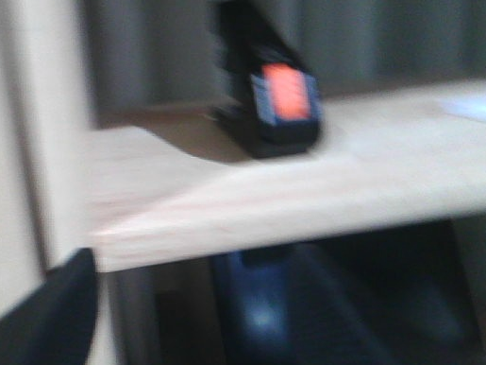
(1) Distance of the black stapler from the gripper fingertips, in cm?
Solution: roughly 15.5 centimeters
